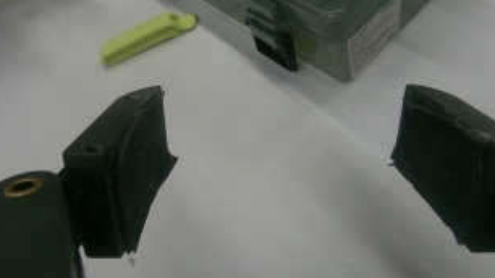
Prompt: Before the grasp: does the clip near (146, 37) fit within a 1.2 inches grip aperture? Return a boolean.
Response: true

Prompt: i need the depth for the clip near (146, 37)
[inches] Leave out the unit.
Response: 8.6

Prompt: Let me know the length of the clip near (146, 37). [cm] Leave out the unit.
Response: 6.3

